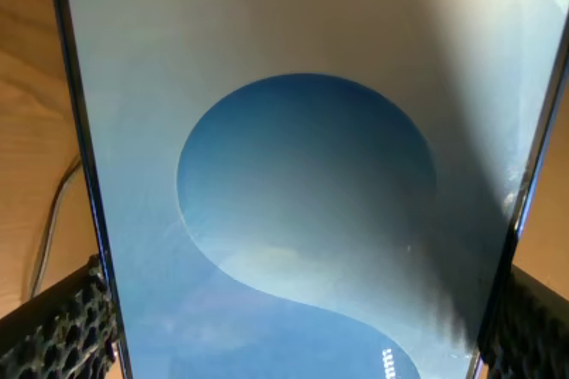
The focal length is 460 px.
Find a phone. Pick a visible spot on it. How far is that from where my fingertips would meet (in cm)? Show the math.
Where the fingertips would meet: pixel (300, 288), depth ~ 9.5 cm
Phone: pixel (321, 19), depth ~ 6.7 cm
Ahead = object depth - fingertip depth = 6.7 - 9.5 = -2.8 cm
Right of the fingertips ~ 0.3 cm
Down from the fingertips ~ -4.9 cm
Total distance = sqrt(ahead**2 + right**2 + down**2) = sqrt((-2.8)**2 + 0.3**2 + (-4.9)**2) = 5.7 cm
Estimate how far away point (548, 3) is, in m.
0.066
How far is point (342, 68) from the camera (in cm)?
7.0
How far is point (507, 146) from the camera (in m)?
0.075
